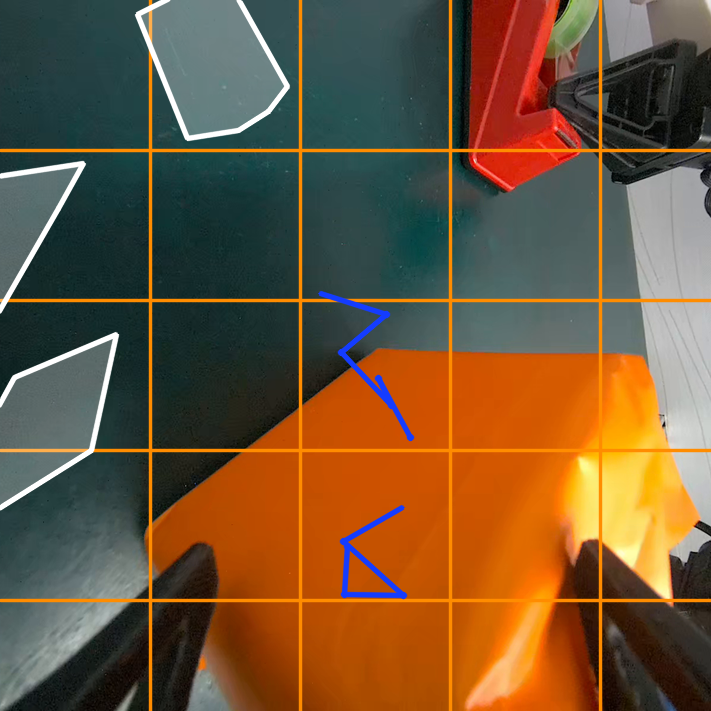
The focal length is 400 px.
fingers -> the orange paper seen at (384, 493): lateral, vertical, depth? About 0.3 centimeters to the left, 0.0 centimeters up and 2.3 centimeters forward.
